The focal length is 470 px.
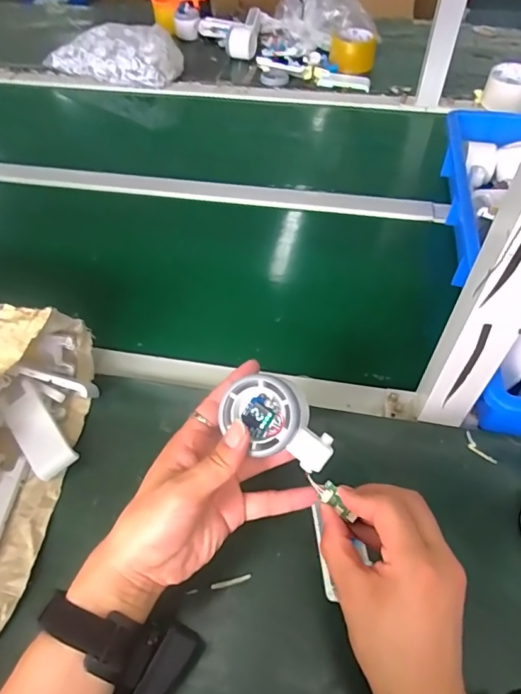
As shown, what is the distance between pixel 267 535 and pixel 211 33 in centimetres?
120.0

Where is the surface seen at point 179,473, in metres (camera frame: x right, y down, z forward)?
(-0.055, 0.085, 0.316)

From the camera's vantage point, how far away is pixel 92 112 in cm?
205.6

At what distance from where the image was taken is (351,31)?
104.4cm

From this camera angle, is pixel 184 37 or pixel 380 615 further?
pixel 184 37

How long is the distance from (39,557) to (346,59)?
1.08 m

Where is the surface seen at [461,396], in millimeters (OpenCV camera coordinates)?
(178, 44, 413)

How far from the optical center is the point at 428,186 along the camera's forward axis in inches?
40.31

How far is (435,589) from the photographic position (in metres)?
0.27

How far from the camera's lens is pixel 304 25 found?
1.10 m

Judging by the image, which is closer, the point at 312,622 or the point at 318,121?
the point at 312,622

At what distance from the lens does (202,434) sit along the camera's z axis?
0.34 metres

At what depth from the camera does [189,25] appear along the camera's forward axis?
1.14m

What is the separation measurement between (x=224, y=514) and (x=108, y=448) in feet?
0.57

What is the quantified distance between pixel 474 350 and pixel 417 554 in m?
0.17

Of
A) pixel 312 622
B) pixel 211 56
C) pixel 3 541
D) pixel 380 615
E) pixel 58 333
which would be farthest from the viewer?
pixel 211 56

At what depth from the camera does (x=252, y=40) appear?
105.8 cm

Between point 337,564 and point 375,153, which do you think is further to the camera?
point 375,153

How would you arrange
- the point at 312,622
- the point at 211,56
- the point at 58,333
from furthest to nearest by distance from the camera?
the point at 211,56, the point at 58,333, the point at 312,622

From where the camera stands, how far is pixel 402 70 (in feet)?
3.29

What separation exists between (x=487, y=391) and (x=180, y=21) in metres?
1.17

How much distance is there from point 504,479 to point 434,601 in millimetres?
201

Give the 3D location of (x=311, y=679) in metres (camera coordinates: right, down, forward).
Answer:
(0.038, 0.248, 0.348)
